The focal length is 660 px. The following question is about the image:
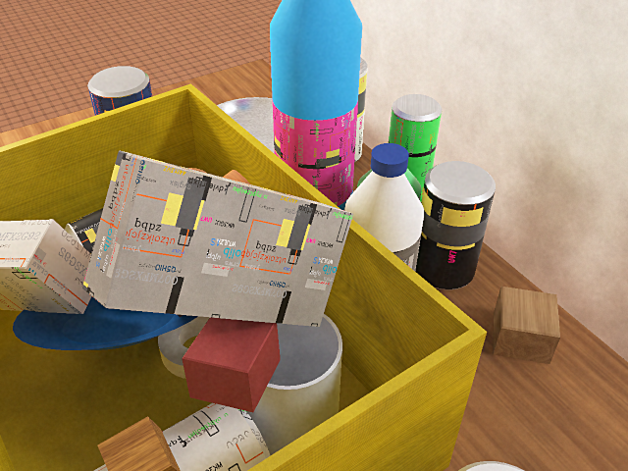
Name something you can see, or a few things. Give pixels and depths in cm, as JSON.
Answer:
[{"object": "can", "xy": [453, 223], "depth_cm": 62.6}, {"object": "box", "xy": [212, 246], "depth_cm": 41.1}, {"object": "block", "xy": [526, 325], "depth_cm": 60.3}]

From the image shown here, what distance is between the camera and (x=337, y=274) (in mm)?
554

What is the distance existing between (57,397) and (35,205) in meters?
0.184

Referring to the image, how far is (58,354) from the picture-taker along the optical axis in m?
0.619

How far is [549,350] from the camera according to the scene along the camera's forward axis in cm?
60.9

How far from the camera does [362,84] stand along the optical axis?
2.568ft

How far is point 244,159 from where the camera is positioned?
2.017 ft

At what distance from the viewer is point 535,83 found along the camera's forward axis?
0.819 metres

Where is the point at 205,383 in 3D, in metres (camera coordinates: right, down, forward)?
(-0.074, 0.100, 0.446)

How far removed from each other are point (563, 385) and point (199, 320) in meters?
0.340

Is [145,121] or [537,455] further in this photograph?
[145,121]

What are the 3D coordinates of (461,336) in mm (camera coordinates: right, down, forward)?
(95, 65, 427)

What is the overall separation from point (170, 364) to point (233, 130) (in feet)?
0.730

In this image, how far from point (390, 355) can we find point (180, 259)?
0.701 ft

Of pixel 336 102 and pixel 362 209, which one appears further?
pixel 336 102

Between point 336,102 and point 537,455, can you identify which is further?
point 336,102

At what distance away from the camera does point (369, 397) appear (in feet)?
1.285

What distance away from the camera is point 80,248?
20.26 inches
